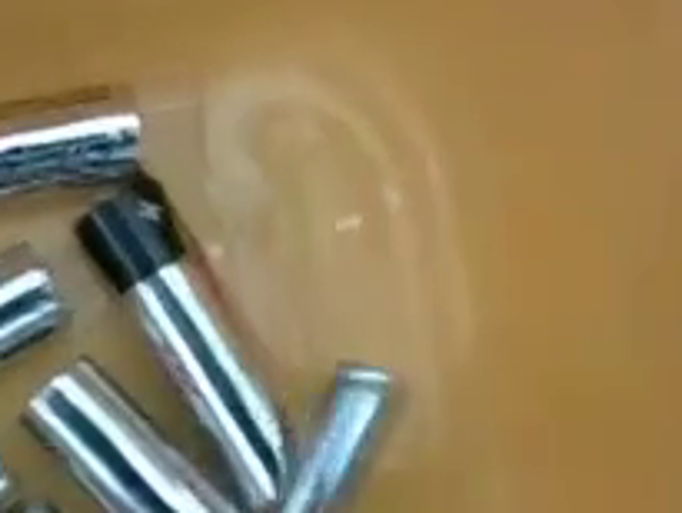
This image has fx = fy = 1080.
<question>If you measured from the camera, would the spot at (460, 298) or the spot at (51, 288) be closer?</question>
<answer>spot at (51, 288)</answer>
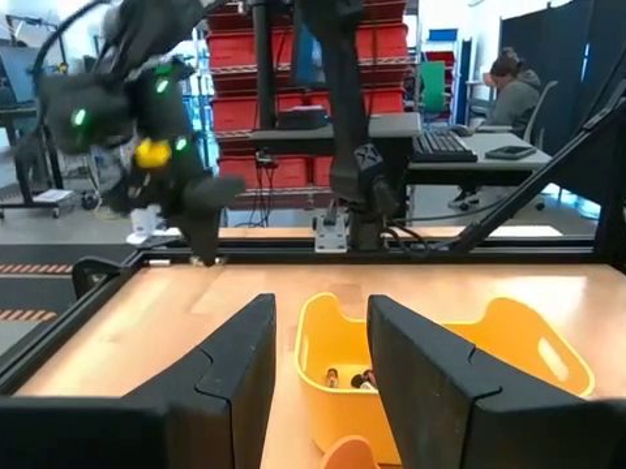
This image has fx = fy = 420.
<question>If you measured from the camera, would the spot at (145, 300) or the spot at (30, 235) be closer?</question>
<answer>spot at (145, 300)</answer>
